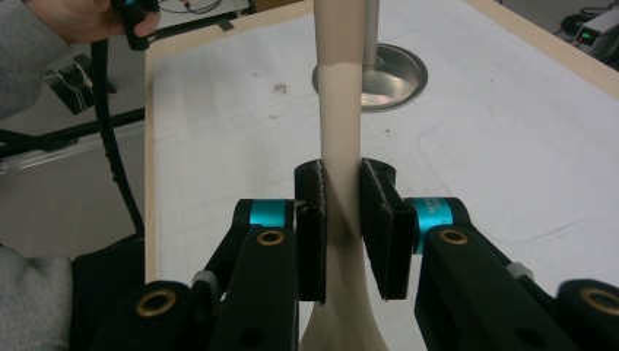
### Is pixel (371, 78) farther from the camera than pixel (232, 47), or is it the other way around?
Pixel (232, 47) sits farther back.

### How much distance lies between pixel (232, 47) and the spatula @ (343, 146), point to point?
Somewhere around 46.4 centimetres.

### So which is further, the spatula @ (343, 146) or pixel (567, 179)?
Pixel (567, 179) lies farther out.

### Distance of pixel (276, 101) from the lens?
I'd estimate 40.2 centimetres.

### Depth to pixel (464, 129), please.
Pixel (464, 129) sits about 34.0 centimetres away.

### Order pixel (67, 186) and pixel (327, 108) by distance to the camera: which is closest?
Pretty sure it's pixel (327, 108).

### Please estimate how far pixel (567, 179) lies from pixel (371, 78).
Roughly 23.0 centimetres in a straight line.

